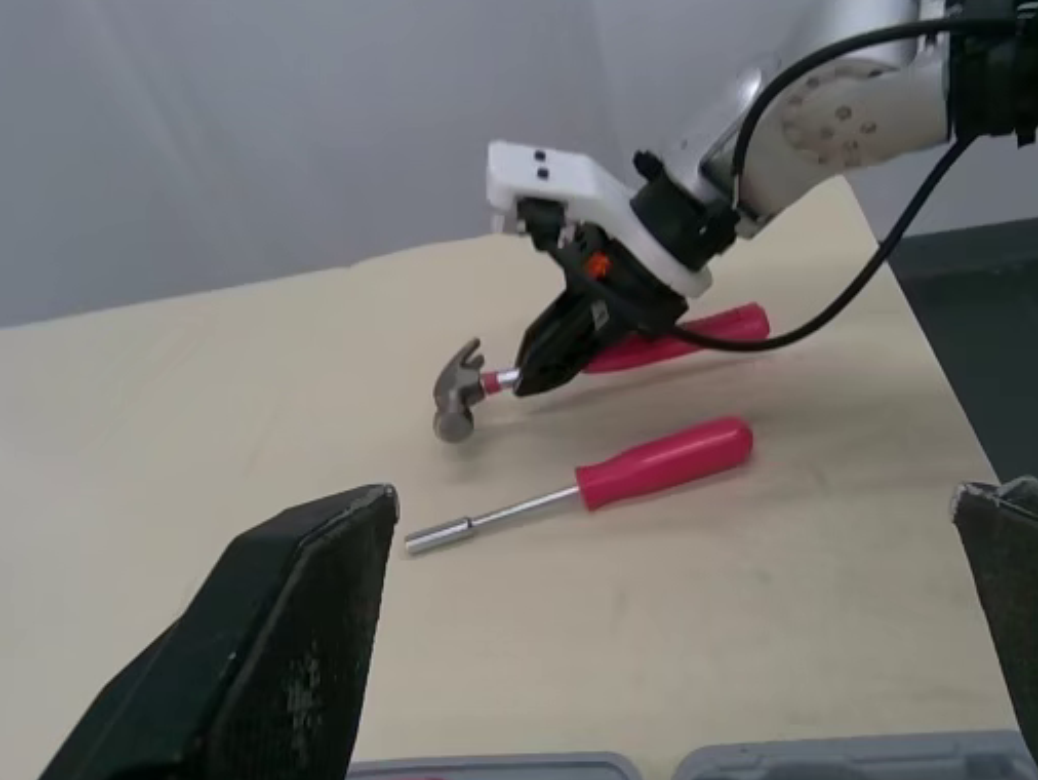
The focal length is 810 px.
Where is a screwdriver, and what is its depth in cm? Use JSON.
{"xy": [712, 448], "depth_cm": 37.0}
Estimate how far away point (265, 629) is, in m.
0.064
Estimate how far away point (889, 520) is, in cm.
33.6
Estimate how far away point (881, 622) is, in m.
0.300
